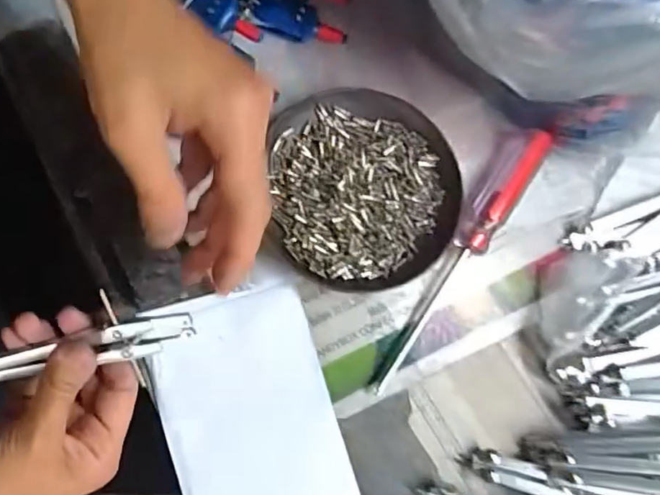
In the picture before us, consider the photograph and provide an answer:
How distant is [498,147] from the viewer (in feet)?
1.237

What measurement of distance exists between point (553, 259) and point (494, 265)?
3.4cm

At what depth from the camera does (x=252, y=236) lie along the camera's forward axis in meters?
0.238

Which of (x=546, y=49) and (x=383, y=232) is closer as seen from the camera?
(x=546, y=49)

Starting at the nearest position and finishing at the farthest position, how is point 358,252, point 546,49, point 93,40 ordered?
point 93,40, point 546,49, point 358,252

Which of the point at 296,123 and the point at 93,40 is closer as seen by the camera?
the point at 93,40

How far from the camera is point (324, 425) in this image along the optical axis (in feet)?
1.087

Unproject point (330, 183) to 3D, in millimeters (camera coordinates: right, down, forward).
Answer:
(-3, -37, 338)

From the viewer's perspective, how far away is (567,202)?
385 mm

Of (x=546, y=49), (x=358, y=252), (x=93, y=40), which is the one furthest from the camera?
(x=358, y=252)

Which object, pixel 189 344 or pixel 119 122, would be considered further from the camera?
pixel 189 344

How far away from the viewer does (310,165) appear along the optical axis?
339mm

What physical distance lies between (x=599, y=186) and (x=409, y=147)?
118mm

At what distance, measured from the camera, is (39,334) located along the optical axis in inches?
10.21

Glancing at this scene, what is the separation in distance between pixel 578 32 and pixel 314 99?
0.131m

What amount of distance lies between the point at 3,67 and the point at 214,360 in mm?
220

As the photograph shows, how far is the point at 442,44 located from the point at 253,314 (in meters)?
0.201

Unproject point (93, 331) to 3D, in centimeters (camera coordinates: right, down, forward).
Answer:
(-11.6, 4.1, 26.2)

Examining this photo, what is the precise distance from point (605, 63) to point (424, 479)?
230 mm

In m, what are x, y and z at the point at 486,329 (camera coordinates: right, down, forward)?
(0.085, 0.048, 0.362)

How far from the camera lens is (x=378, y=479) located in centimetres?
33.4

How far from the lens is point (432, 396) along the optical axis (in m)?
0.349

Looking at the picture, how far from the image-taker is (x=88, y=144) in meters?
0.303
